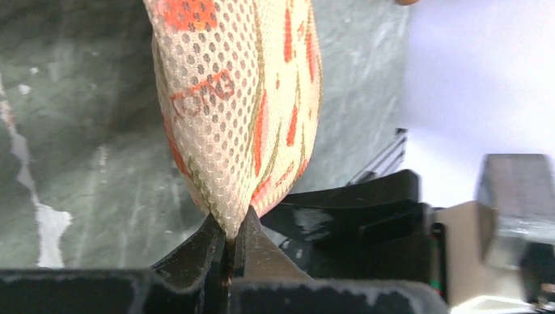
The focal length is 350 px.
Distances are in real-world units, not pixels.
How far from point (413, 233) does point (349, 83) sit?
26.2 cm

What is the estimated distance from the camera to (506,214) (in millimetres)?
145

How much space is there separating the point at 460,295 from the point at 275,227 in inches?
4.69

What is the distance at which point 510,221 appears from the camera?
0.471 feet

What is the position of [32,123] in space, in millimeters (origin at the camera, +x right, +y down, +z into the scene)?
(-106, -15, 143)

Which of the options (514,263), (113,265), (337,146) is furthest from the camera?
(337,146)

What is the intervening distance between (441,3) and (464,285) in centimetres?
57.5

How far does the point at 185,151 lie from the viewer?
0.102 metres

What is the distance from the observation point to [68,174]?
16.0 centimetres

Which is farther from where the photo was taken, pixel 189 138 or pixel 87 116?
pixel 87 116

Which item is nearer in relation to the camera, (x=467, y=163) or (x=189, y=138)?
(x=189, y=138)

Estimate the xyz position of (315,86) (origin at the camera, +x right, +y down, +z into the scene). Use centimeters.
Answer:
(1.9, -3.6, 18.2)

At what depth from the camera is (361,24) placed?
0.419 m

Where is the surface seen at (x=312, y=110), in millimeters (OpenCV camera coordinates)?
(18, -24, 182)

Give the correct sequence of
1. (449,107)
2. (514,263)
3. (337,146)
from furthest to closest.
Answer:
1. (449,107)
2. (337,146)
3. (514,263)

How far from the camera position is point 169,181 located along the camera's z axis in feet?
0.710

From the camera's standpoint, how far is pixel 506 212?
146 millimetres

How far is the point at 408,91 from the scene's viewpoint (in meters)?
0.687

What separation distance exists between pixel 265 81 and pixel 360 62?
1.141 feet

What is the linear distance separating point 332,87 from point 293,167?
0.783 feet

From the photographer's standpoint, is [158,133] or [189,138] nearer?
[189,138]

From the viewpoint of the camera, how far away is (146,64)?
0.609ft

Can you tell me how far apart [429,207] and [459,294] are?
0.050 m
